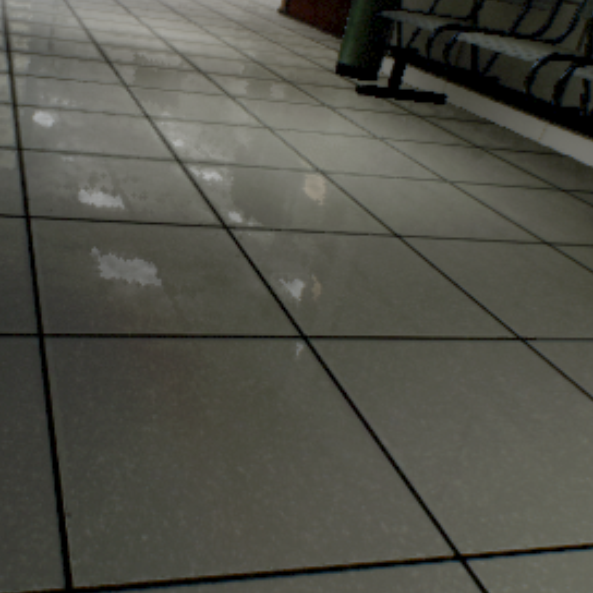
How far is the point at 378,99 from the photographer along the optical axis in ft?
12.5

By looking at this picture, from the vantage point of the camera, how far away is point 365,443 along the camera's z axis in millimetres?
1154

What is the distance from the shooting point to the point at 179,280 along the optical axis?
4.81ft

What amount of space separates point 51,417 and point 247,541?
33 centimetres

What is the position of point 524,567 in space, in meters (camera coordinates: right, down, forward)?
(0.28, 0.34, 1.02)

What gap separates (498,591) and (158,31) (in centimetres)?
437

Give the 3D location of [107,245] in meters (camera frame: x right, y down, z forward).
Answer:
(-0.43, -0.12, 1.53)

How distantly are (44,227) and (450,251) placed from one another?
42.4 inches

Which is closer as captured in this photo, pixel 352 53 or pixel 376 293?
pixel 376 293

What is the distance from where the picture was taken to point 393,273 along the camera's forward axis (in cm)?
176

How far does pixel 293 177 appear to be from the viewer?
2264 millimetres

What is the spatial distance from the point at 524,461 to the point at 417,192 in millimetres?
1324

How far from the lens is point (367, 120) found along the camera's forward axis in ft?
10.7

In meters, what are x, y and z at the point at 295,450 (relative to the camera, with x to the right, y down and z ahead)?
(-0.01, 0.22, 1.09)

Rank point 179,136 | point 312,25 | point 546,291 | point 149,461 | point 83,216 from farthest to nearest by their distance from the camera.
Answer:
1. point 312,25
2. point 179,136
3. point 546,291
4. point 83,216
5. point 149,461

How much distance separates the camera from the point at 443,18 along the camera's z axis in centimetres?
362

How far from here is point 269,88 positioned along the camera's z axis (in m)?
3.51

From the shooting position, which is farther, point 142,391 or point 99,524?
point 142,391

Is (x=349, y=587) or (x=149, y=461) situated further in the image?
(x=149, y=461)

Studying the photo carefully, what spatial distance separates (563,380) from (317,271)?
20.9 inches

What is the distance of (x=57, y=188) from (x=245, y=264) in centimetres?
56

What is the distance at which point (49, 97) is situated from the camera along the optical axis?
2.52 m

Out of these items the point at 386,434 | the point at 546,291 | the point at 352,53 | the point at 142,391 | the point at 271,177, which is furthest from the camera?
the point at 352,53
